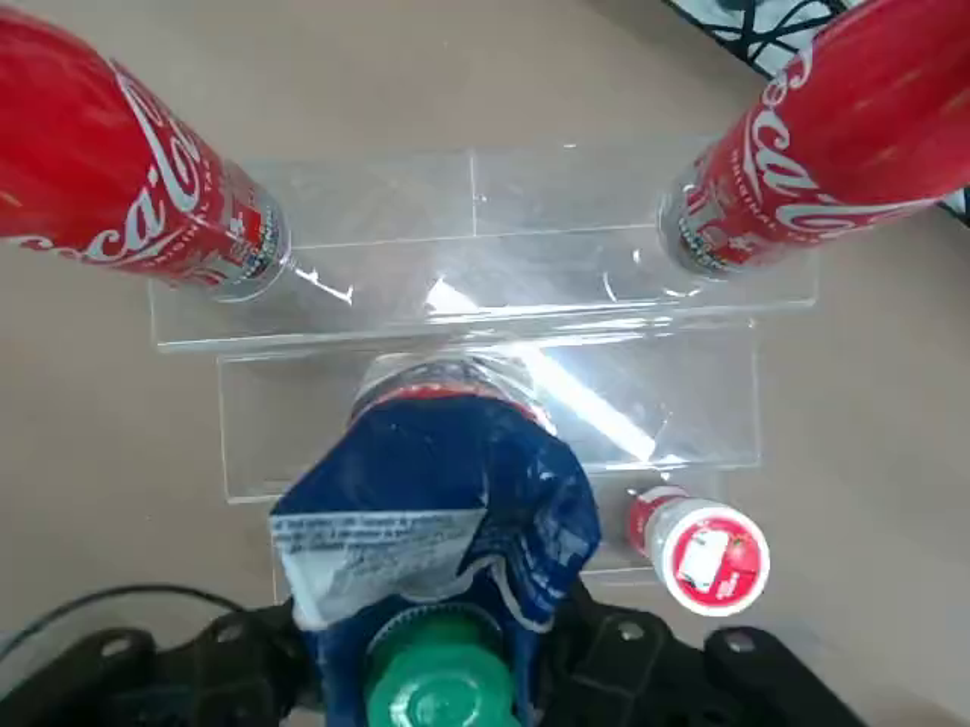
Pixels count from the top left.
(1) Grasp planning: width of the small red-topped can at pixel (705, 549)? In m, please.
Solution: Just about 0.051 metres.
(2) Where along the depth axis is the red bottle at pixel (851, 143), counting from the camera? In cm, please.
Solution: It's roughly 13.4 centimetres from the lens.
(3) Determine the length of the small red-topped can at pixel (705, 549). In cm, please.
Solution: Somewhere around 8.9 centimetres.
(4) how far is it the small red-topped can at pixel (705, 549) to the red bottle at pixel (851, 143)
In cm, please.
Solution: Best guess: 21.4 centimetres.
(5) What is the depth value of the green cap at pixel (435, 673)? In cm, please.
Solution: It's roughly 9.4 centimetres from the lens.
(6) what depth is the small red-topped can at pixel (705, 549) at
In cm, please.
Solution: 29.2 centimetres.
